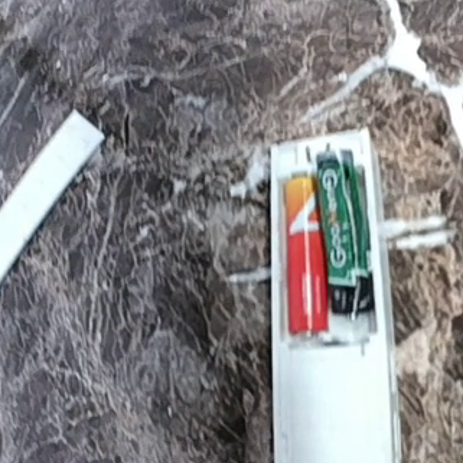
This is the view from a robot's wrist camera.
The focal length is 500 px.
Input: How long is it, the red battery? Use a full sentence.
Output: The span of the red battery along its longest direction is 4.3 cm.
